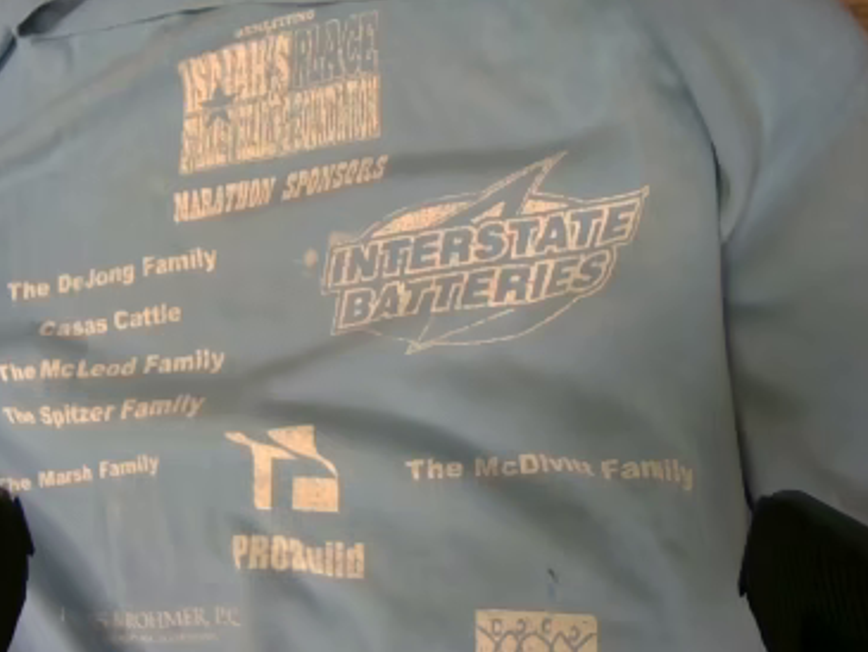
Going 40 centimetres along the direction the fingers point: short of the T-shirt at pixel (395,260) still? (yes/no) no
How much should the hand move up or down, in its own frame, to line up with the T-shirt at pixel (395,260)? 4.5 centimetres down
